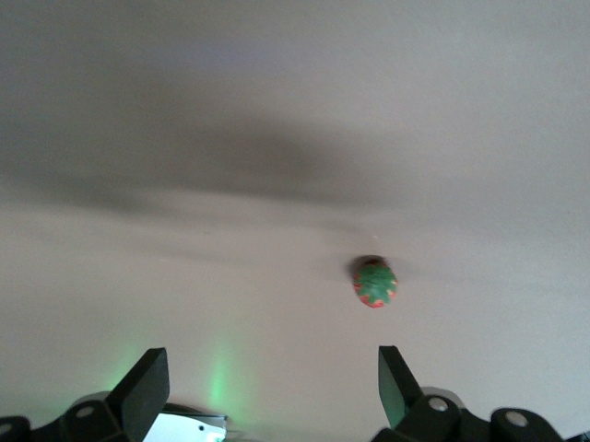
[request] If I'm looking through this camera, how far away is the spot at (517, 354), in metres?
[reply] About 0.369 metres
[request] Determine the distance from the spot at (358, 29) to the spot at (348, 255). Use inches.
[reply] About 5.9 inches
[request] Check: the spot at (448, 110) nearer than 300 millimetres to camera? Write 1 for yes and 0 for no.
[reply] 1
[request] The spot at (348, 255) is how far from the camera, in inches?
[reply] About 10.0 inches
